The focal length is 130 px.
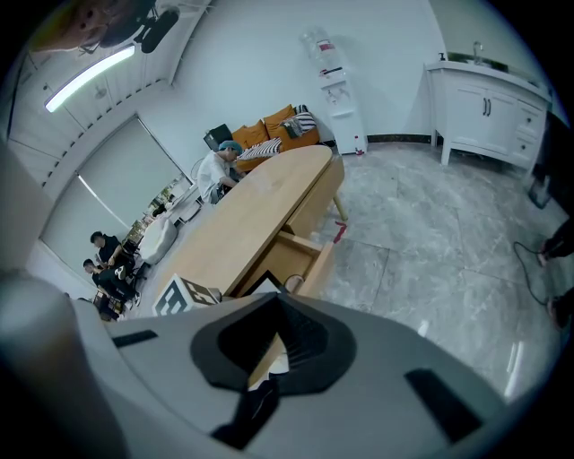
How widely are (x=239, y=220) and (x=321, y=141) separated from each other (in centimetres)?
174.9

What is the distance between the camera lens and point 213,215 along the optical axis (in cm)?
58.4

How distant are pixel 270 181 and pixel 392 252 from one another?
653 mm

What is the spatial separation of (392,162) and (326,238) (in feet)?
3.055

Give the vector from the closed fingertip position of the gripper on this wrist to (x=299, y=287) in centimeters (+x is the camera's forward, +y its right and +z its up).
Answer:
(20.9, 5.2, -9.2)

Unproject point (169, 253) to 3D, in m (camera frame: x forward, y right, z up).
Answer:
(1.757, -1.749, -0.390)

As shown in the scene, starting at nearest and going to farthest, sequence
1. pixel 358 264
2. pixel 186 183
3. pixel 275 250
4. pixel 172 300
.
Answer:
1. pixel 172 300
2. pixel 275 250
3. pixel 358 264
4. pixel 186 183

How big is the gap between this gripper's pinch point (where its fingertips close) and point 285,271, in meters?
0.263

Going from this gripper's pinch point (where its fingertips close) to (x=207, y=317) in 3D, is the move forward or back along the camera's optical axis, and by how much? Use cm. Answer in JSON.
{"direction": "back", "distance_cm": 4.5}

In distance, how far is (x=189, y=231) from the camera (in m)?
1.891

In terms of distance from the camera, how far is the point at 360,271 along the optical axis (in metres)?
0.565

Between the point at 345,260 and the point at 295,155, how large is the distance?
0.578 meters

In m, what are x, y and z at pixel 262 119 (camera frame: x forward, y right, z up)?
(1.696, -0.273, 1.627)

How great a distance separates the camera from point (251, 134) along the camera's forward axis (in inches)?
71.62

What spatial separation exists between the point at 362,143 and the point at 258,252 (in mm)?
1430

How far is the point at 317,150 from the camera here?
549mm

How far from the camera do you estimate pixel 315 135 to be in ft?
4.730

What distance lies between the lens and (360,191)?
867 mm

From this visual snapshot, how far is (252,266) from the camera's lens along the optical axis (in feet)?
1.366

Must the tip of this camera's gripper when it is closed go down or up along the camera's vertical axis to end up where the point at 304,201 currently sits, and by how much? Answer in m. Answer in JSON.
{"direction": "up", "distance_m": 0.131}

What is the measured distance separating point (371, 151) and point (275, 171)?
4.033 feet

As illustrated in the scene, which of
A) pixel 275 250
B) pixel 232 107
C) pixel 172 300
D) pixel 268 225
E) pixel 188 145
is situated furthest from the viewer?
pixel 188 145

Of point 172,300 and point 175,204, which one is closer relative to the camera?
point 172,300

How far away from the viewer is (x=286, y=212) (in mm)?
355

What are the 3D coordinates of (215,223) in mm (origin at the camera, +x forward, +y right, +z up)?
(516, -262, 19)

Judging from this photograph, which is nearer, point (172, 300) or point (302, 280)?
point (172, 300)

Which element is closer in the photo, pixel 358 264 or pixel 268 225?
pixel 268 225
